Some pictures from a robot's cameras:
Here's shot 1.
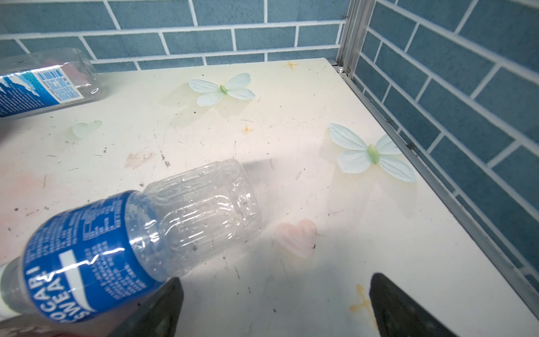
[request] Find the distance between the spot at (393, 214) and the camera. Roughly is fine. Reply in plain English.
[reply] Around 7 inches.
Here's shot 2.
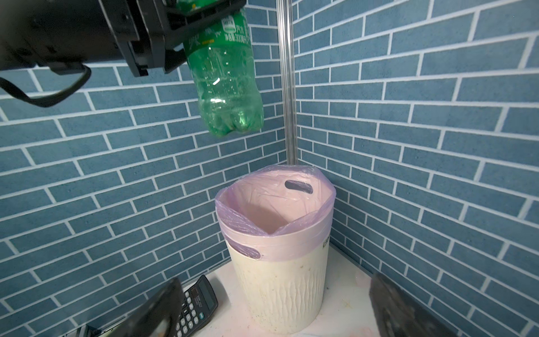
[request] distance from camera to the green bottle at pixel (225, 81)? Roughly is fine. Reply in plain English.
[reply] 7 inches.
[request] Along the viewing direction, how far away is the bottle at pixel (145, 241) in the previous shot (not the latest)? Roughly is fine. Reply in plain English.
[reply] It's about 4 inches away.
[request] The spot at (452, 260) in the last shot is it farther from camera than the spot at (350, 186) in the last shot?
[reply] no
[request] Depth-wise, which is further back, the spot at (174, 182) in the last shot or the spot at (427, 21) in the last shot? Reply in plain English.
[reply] I'd go with the spot at (174, 182) in the last shot.
